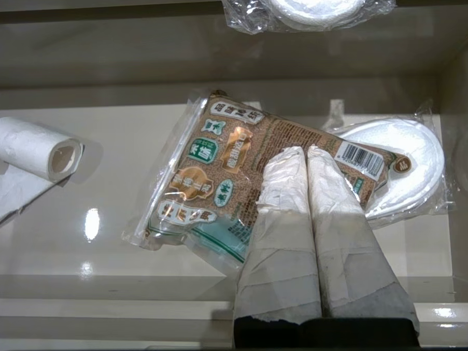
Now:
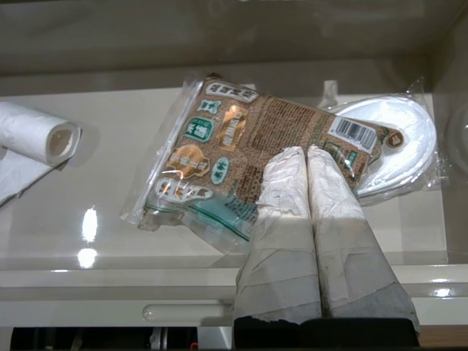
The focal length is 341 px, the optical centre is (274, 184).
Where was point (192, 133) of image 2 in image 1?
[196, 154]
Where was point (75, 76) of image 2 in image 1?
[78, 90]
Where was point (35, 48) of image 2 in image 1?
[38, 64]
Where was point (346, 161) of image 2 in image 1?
[353, 188]
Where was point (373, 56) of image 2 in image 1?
[381, 75]
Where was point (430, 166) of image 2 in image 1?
[437, 190]
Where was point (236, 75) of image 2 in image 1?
[241, 93]
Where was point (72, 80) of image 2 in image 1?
[75, 94]
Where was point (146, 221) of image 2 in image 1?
[148, 241]
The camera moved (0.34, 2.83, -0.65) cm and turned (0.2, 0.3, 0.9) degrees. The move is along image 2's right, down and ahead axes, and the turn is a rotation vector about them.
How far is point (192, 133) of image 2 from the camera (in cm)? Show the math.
Same point in image 1: (196, 154)
Lens distortion: small
With the camera's turn undone = (196, 154) rotated by (-0.2, -0.3, -0.9) degrees = (194, 156)
Shift in y = 156 - 133 = 23 px
Pixels from centre = 156 - 184 = -28 px
Depth = (focal length × move down - pixels from centre × move ahead) / shift = (341 × 2.83 - (-28) × (-0.65)) / 23 = (965.03 - 18.2) / 23 = 946.83 / 23 = 41.2 cm
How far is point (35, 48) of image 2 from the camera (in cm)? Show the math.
Same point in image 1: (38, 64)
Lens distortion: small
With the camera's turn undone = (38, 64) rotated by (-0.2, -0.3, -0.9) degrees = (34, 69)
Shift in y = 69 - 48 = 21 px
Pixels from centre = 69 - 184 = -115 px
Depth = (focal length × move down - pixels from centre × move ahead) / shift = (341 × 2.83 - (-115) × (-0.65)) / 21 = (965.03 - 74.75) / 21 = 890.28 / 21 = 42.4 cm
